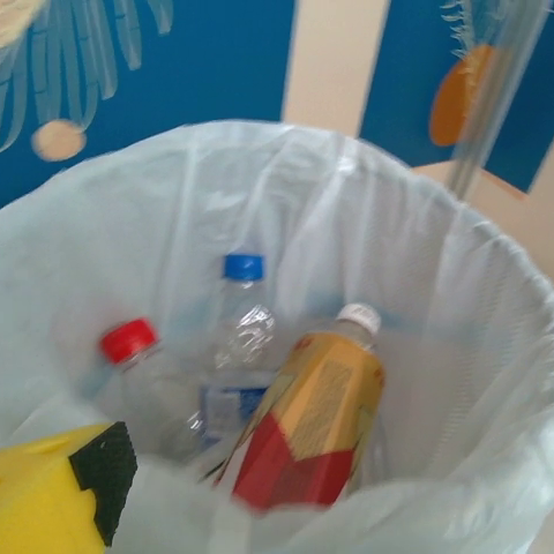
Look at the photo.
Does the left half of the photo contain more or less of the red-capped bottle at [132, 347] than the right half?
more
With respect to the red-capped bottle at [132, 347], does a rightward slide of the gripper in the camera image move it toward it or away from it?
away from it
